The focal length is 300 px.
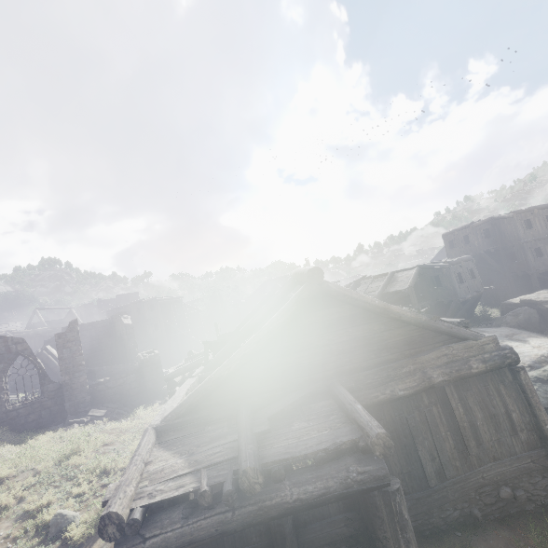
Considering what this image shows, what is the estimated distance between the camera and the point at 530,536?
6316 millimetres

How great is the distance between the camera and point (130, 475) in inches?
215

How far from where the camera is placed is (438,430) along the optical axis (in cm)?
732

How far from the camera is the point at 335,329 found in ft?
24.8

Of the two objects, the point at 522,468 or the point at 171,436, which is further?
the point at 522,468

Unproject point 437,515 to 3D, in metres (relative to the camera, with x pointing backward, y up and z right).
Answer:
(-7.02, -5.67, 3.83)

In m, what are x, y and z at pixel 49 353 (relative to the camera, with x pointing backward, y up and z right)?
(-30.18, -8.06, -22.48)

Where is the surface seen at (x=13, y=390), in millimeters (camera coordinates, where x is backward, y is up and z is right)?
(-28214, -10919, -24365)

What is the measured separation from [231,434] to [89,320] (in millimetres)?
69284

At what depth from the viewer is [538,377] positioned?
40.6 feet

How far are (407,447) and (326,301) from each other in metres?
4.01

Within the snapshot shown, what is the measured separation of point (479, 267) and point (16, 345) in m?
39.7

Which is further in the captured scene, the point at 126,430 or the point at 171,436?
the point at 126,430

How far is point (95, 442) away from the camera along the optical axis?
1497cm

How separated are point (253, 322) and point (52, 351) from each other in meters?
29.2

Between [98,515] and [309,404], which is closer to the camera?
[309,404]

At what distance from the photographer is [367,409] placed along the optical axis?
291 inches

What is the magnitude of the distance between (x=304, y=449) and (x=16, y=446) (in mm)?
17032

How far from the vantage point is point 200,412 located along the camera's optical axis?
7150mm

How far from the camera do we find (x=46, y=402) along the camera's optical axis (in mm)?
18638

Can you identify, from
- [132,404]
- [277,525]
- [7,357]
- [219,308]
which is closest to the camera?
[277,525]

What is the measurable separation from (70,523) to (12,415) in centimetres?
1289

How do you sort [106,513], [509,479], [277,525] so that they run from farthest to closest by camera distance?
[509,479], [277,525], [106,513]
